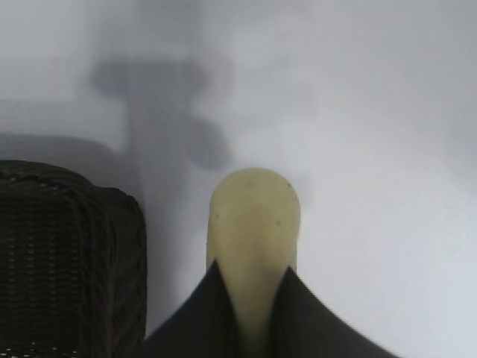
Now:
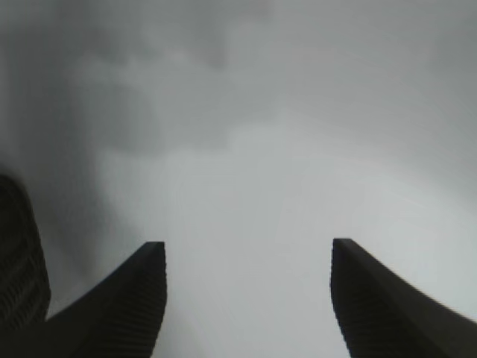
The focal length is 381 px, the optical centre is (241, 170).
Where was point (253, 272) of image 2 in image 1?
[381, 327]
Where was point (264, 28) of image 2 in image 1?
[410, 65]
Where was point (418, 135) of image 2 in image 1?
out of view
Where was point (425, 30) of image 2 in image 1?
out of view
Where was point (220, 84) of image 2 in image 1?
[358, 116]
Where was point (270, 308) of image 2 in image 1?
out of view
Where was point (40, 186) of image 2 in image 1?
[164, 206]
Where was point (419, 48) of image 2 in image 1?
out of view
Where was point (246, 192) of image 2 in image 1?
[379, 230]
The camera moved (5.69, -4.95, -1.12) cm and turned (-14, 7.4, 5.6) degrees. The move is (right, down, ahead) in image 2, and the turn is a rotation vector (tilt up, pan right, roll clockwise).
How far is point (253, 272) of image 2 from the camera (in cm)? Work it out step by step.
In image 1: (381, 327)
Lens distortion: small
With the camera's turn undone = (381, 327) rotated by (14, -7.4, -5.6) degrees = (329, 212)
Shift in x = 329 - 253 = 76 px
Pixels from centre = 329 - 241 = 88 px
Depth = (focal length * move right - pixels from centre * move ahead) / shift = (381 * 5.69 - 88 * (-1.12)) / 76 = (2167.89 - (-98.56)) / 76 = 2266.45 / 76 = 29.8 cm
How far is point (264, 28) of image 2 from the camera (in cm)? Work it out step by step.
In image 1: (410, 65)
Lens distortion: small
With the camera's turn undone = (410, 65) rotated by (14, -7.4, -5.6) degrees = (352, -52)
Shift in x = 352 - 264 = 88 px
Pixels from centre = 352 - 241 = 111 px
Depth = (focal length * move right - pixels from centre * move ahead) / shift = (381 * 5.69 - 111 * (-1.12)) / 88 = (2167.89 - (-124.32)) / 88 = 2292.21 / 88 = 26.0 cm
